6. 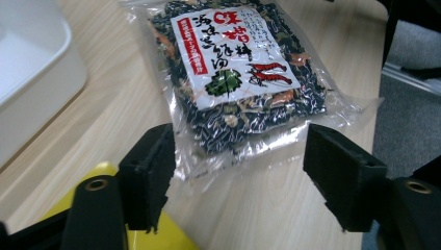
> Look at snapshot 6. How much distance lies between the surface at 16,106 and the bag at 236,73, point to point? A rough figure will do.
roughly 16 centimeters
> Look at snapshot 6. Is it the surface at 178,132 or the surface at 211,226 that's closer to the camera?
Should be the surface at 211,226.
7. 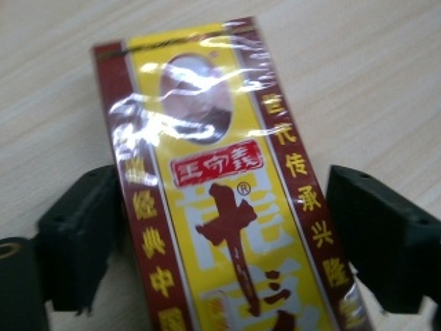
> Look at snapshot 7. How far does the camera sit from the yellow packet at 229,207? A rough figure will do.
Estimated at 9 centimeters.
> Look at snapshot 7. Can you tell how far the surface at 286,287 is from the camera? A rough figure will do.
I'd estimate 8 centimeters.
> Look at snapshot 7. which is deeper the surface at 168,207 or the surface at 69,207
That would be the surface at 168,207.
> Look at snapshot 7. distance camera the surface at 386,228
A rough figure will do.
The surface at 386,228 sits about 7 centimeters away.
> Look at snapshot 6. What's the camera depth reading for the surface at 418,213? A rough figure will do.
I'd estimate 5 centimeters.
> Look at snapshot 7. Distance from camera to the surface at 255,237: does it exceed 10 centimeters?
No.
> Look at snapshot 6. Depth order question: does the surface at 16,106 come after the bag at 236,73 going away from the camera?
No.
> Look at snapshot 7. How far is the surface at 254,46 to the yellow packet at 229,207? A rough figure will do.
Close to 6 centimeters.
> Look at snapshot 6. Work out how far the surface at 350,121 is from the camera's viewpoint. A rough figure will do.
21 centimeters from the camera.
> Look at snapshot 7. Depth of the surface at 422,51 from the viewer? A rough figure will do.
I'd say 15 centimeters.
